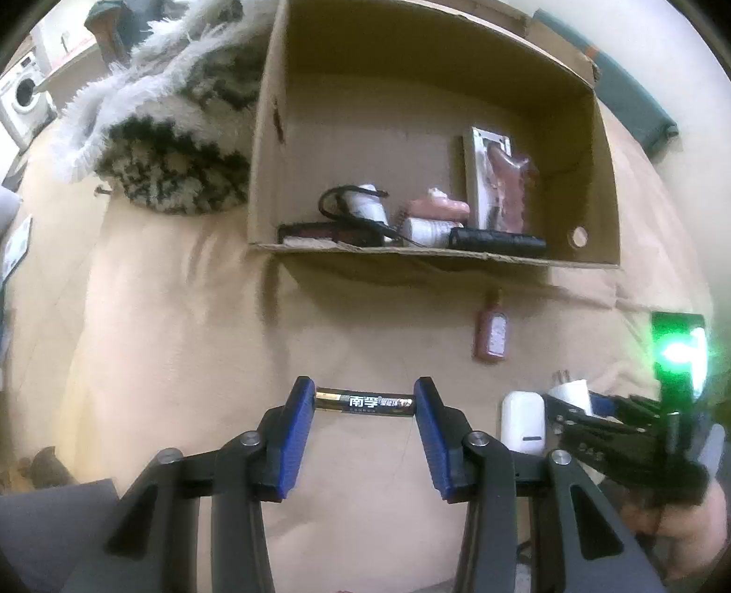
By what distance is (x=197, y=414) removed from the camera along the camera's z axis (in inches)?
6.37

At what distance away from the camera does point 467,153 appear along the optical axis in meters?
0.233

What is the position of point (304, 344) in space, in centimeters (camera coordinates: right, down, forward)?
(-4.2, 3.3, 19.3)

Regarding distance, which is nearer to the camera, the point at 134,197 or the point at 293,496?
the point at 293,496

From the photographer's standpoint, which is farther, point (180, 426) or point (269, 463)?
point (180, 426)

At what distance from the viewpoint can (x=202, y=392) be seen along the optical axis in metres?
0.168

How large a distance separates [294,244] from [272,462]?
9.2 cm

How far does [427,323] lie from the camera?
215 mm

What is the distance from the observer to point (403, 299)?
0.218 m

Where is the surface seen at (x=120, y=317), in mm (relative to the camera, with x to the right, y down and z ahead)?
(-198, 14, 172)

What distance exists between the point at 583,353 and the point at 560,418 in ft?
0.320

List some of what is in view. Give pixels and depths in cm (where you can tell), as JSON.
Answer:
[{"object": "fluffy patterned blanket", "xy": [170, 167], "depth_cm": 18.7}, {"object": "black cylinder", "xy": [499, 242], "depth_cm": 20.9}, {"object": "charger", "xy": [571, 392], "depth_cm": 19.0}, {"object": "open cardboard box", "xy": [422, 129], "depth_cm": 23.2}, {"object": "washing machine", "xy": [23, 97]}]

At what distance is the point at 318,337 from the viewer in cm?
19.7

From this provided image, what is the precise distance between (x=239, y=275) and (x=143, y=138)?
14.8cm

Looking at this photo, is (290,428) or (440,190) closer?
(290,428)

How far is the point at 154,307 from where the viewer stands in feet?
0.590

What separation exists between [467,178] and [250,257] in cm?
19.9

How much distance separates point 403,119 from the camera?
22.8 centimetres
